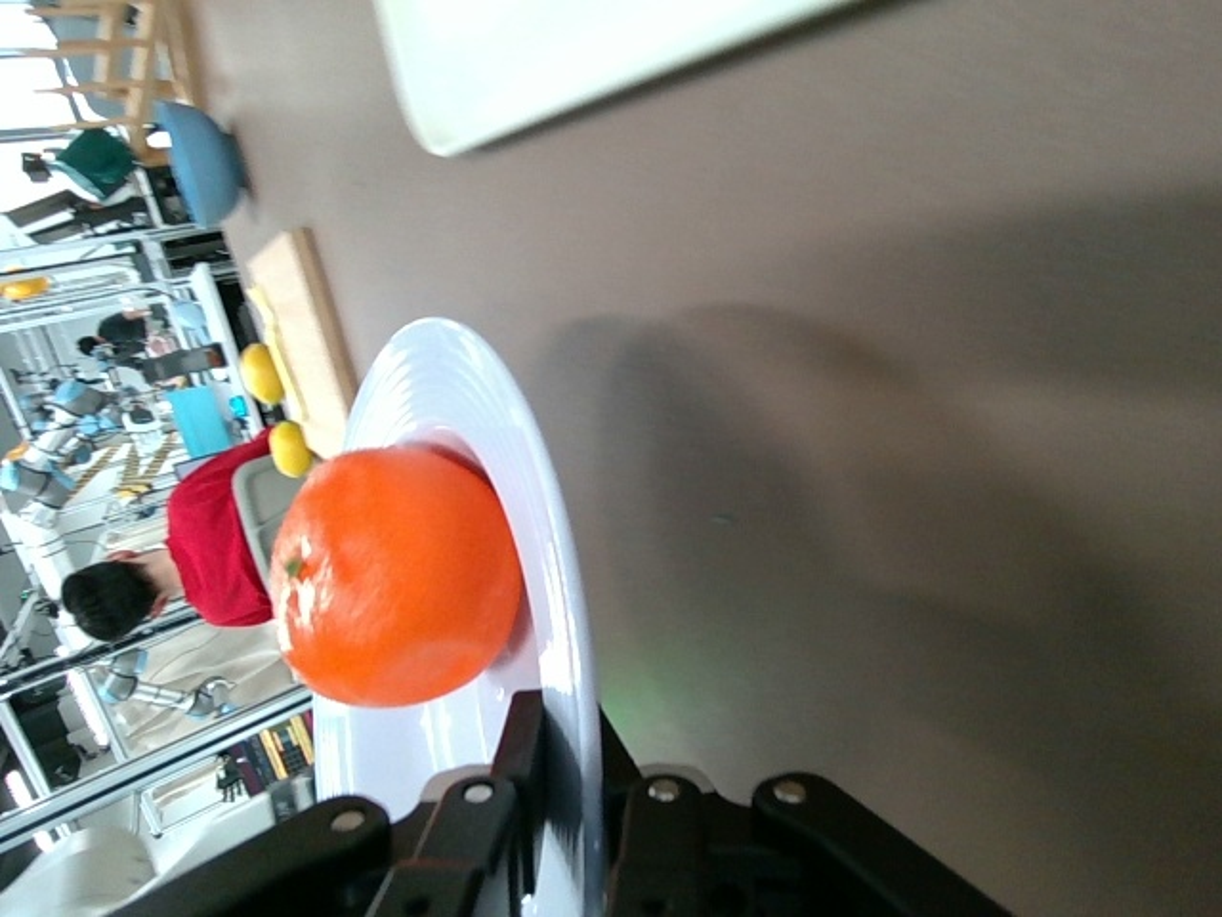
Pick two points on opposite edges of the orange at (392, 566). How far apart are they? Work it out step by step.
Actual size: about 6.3 cm
Edge pixels: (378, 450), (410, 702)
Apparent size = sqrt((410 - 378)^2 + (702 - 450)^2) = 254 px
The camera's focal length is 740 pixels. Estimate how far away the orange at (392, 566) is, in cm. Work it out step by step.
Depth = focal length * actual size / apparent size = 740 * 6.3 / 254 = 18.4 cm
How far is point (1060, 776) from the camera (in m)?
0.161
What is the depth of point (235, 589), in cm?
182.6
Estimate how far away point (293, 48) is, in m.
0.492
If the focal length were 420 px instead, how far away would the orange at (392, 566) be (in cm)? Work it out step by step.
Depth = focal length * actual size / apparent size = 420 * 6.3 / 254 = 10.4 cm
